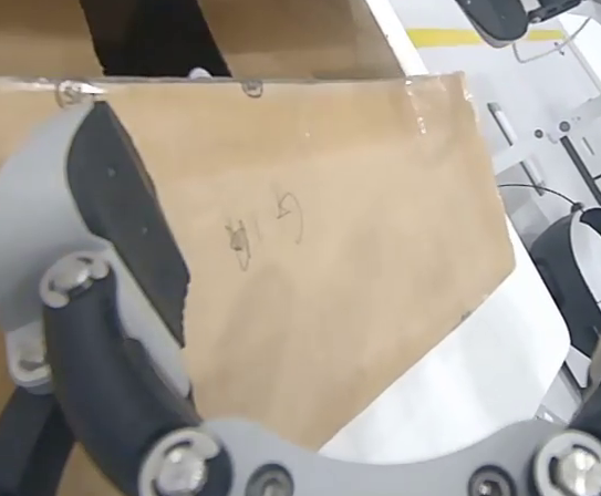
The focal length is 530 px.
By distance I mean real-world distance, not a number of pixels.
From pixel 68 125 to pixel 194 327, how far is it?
0.251 ft

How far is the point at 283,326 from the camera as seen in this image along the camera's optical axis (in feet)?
0.588

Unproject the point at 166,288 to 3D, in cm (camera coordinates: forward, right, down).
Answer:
(11.0, -2.5, 0.7)

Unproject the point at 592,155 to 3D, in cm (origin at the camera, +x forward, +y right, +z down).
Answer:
(268.7, 159.4, -47.2)

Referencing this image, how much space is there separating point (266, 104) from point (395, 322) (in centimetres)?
9.8

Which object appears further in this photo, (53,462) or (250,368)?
(250,368)

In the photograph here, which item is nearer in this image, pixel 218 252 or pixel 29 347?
pixel 29 347

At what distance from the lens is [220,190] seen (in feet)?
0.564

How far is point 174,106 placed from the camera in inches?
6.40

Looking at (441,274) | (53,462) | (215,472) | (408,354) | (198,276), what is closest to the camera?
(215,472)

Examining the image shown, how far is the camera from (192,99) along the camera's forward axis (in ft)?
0.550

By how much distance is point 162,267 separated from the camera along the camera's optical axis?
11.1cm

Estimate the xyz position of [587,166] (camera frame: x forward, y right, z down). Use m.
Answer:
(2.757, 1.594, -0.421)

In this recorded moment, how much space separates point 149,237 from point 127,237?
11mm

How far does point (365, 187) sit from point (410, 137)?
0.163 ft

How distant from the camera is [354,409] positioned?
0.188 meters

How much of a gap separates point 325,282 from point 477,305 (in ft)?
0.326

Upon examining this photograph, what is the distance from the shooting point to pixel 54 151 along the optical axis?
9.2 centimetres

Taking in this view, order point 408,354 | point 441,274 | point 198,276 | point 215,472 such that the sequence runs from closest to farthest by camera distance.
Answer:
point 215,472 < point 198,276 < point 408,354 < point 441,274

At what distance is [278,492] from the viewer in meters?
0.070

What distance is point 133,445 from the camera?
0.241ft

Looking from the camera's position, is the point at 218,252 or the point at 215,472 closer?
the point at 215,472

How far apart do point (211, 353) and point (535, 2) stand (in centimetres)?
20.7
